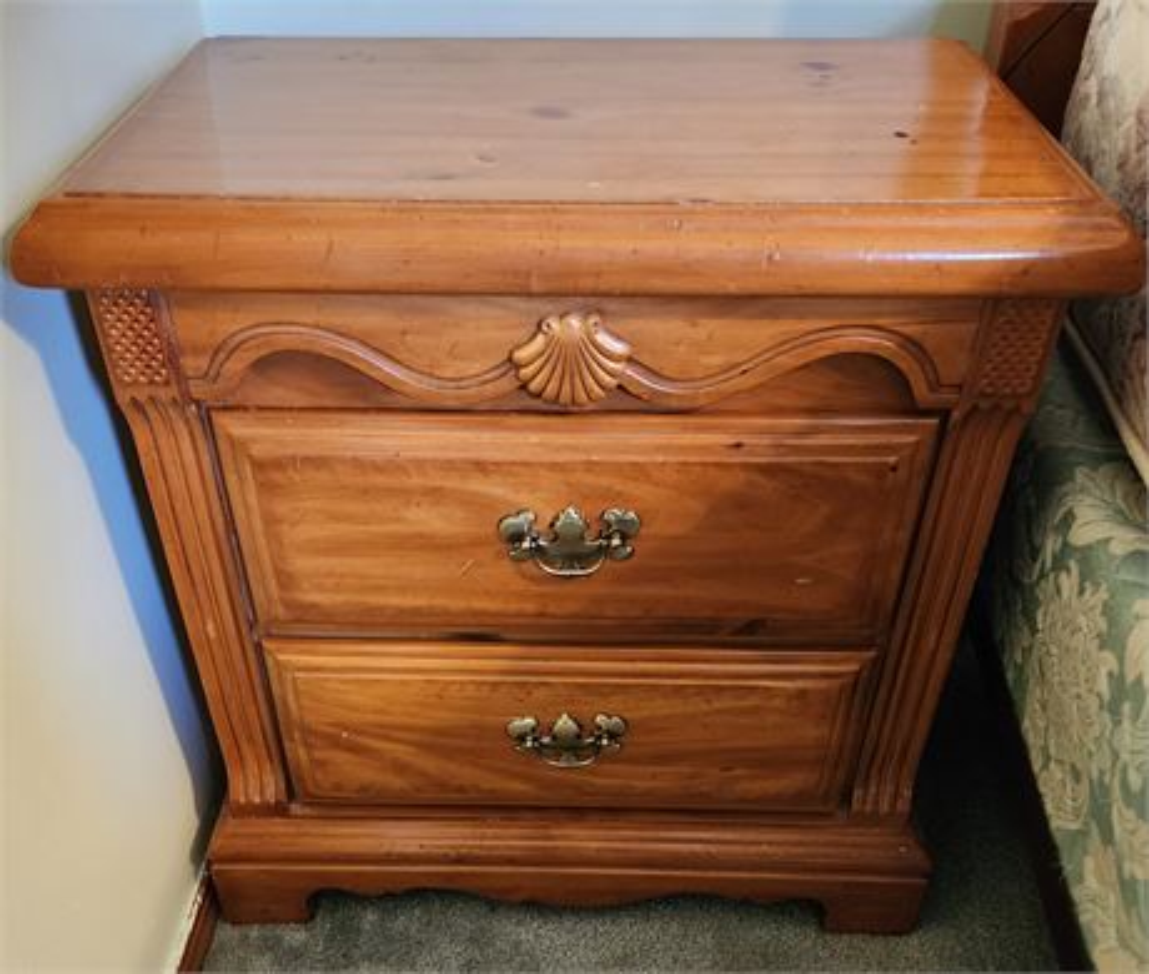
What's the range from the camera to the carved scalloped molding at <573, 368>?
Looks like 112.5 centimetres.
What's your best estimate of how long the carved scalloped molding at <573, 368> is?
It's 48.4 centimetres long.
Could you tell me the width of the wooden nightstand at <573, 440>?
Around 59.2 centimetres, I'd say.
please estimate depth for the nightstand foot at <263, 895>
It's 143.4 centimetres away.
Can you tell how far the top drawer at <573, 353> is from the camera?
Estimated at 111.8 centimetres.
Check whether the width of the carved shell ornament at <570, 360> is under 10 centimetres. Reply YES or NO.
YES
